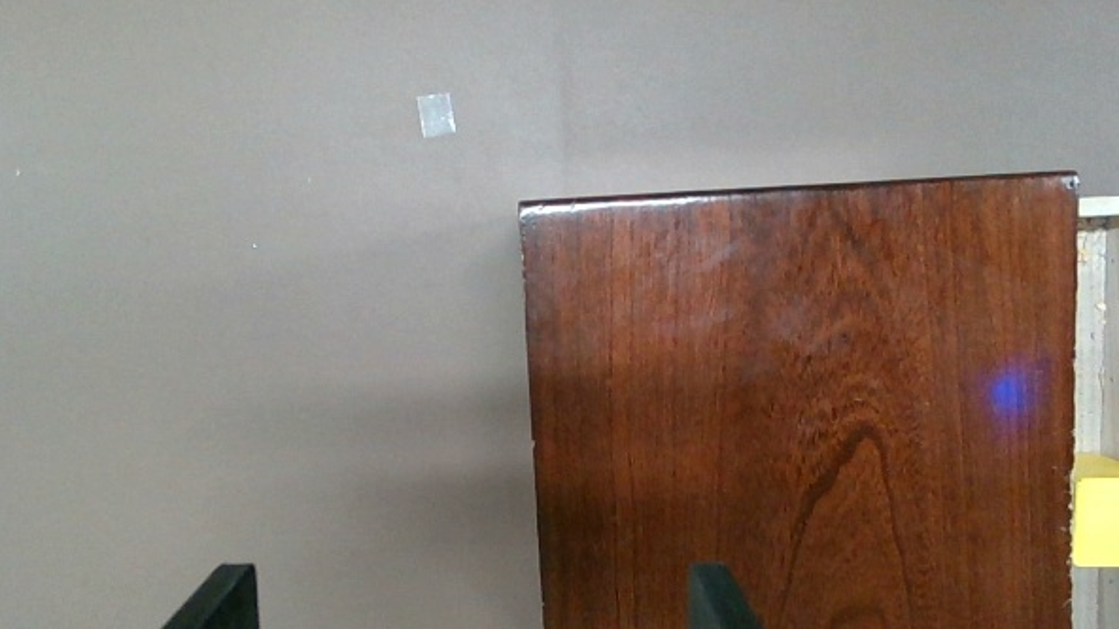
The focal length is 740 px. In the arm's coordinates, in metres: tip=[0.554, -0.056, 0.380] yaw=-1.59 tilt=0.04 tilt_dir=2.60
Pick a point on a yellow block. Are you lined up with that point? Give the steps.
Yellow block: at (1091, 552)
Going straight down, the gripper lands at: (516, 326)
Gap right in the picture ≈ 0.306 m
Gap up in the picture ≈ -0.102 m
Picture right, in the arm's axes = (cos(yaw), sin(yaw)) = (cos(-1.59), sin(-1.59)) = (-0.019, -1.000)
Picture up, in the arm's axes = (-sin(yaw), cos(yaw)) = (1.000, -0.019)
Move = gap right × picture right + gap up × picture up = 0.306 × (-0.019, -1.000) + (-0.102) × (1.000, -0.019) = (-0.108, -0.304) m
New position = tip + move = (0.554, -0.056) + (-0.108, -0.304) = (0.446, -0.360) m
Length of the move = √((-0.108)² + (-0.304)²) = 0.323 m
Lined up (within 0.02 m)? 0.323 ≥ 0.02, so no
